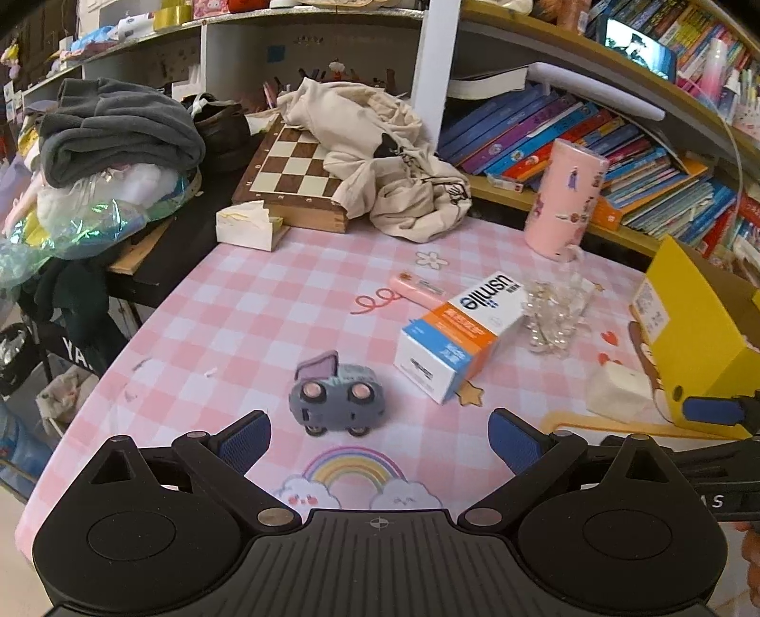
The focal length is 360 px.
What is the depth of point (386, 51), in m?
0.581
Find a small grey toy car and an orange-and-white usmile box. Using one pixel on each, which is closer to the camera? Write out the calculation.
Small grey toy car: pixel (336, 399), depth ≈ 21.1 cm
Orange-and-white usmile box: pixel (459, 336), depth ≈ 26.0 cm
Depths: 21.1 < 26.0
Answer: small grey toy car
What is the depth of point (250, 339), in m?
0.287
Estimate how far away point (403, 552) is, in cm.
5.1
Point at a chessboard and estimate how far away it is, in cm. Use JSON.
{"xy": [299, 175], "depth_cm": 40.2}
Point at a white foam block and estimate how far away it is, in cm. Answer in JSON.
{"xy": [617, 388], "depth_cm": 24.3}
